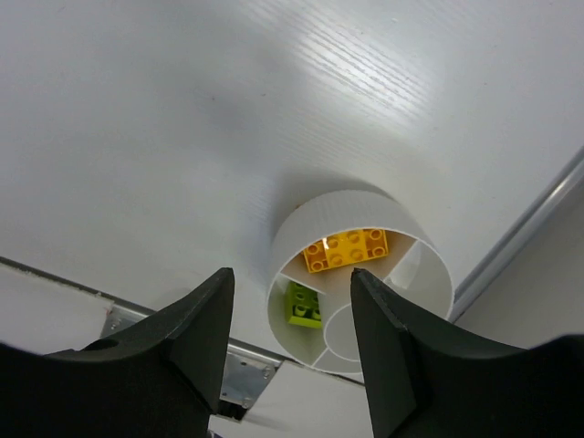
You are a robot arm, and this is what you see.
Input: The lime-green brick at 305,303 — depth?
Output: 13.0 inches
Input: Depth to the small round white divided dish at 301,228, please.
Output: 11.0 inches
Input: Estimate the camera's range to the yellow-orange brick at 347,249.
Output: 10.8 inches
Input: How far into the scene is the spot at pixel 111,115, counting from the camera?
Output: 11.7 inches
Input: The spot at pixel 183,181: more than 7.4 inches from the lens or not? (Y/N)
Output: Y
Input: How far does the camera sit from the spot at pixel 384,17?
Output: 10.7 inches
